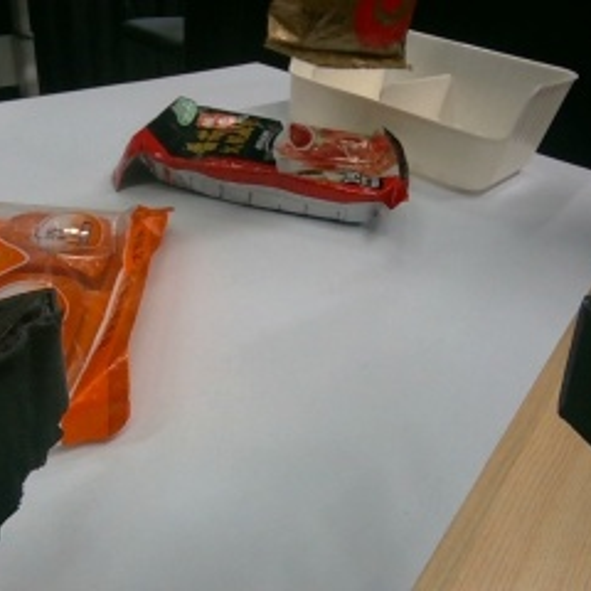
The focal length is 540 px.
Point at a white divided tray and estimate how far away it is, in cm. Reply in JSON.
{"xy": [469, 107], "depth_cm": 53.2}
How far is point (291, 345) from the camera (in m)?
0.265
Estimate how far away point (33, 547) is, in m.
0.168
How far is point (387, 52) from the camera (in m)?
0.345
